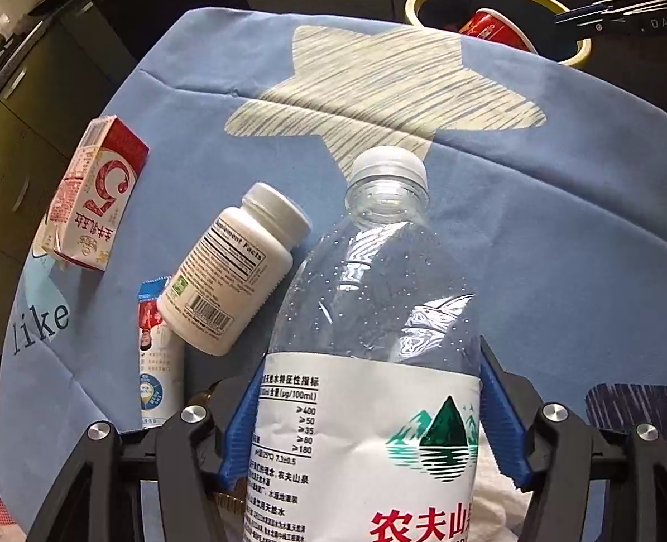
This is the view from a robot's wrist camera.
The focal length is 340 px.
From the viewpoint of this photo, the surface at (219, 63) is 28.8 cm away.
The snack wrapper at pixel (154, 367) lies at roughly 17.4 cm from the camera.
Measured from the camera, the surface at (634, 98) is 18.3 cm away.
